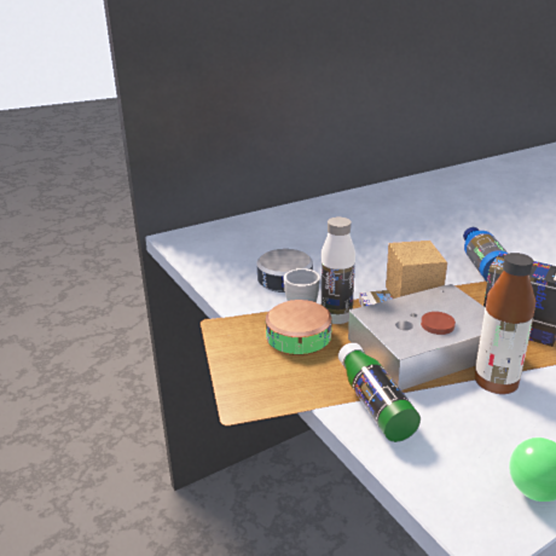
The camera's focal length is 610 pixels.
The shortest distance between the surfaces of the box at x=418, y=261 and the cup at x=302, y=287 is 10.8 cm.
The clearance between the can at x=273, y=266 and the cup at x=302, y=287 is 2.0 cm.
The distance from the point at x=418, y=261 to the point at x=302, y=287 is 16.2 cm.
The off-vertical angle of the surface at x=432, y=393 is 89°.
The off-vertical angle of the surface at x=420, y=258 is 89°.
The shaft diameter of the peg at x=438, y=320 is 4.1 cm.
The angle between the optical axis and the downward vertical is 61°.
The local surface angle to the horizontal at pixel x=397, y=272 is 90°.
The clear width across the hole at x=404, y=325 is 2.2 cm.
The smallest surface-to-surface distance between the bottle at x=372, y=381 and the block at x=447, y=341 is 1.1 cm.
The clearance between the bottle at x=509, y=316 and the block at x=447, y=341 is 0.8 cm.
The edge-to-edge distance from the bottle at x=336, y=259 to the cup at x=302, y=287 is 0.6 cm.
